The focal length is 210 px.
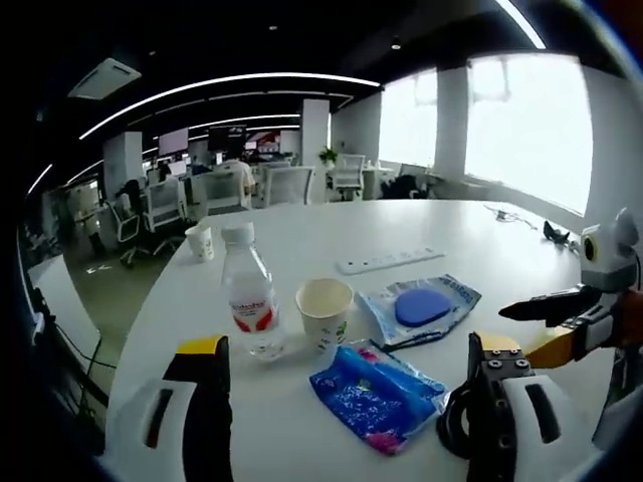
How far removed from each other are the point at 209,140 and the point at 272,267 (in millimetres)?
3026

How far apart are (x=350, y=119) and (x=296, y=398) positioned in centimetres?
610.4

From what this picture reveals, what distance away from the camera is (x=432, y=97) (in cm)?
261.7

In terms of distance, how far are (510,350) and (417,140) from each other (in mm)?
3860

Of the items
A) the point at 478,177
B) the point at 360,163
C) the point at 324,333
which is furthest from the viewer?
the point at 360,163

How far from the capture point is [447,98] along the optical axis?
2.298m

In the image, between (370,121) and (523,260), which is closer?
(523,260)

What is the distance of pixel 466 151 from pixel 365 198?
71.28 inches

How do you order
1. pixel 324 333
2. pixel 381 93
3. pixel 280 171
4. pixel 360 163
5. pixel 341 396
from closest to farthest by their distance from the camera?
pixel 341 396 → pixel 324 333 → pixel 280 171 → pixel 360 163 → pixel 381 93

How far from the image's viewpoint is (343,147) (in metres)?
5.618

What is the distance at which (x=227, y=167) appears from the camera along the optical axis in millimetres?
1865

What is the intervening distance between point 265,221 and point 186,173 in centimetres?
277.2

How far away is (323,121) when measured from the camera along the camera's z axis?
498.9 centimetres

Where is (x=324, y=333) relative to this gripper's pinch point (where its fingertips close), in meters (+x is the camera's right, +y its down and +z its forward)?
(-0.019, 0.049, 0.106)

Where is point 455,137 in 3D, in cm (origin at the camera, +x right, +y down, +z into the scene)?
(159.0, -155.2, 238.9)

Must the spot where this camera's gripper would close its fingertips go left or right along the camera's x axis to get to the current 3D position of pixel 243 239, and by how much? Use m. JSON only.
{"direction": "left", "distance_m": 0.087}

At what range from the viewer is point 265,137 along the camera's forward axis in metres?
5.346

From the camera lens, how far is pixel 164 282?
1.179ft

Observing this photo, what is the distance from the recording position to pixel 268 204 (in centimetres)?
151.8

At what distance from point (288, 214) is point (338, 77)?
12.991 ft

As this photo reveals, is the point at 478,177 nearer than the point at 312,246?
No

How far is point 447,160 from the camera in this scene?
2635 millimetres

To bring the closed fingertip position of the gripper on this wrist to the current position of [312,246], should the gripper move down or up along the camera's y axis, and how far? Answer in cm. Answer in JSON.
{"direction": "up", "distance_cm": 5.3}

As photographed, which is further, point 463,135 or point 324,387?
point 463,135

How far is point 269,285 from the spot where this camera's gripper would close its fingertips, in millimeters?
104

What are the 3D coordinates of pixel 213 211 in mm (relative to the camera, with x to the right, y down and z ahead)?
(-1324, -372, 1874)

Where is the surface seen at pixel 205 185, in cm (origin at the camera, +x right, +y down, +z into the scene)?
(-143.3, -65.2, 182.1)
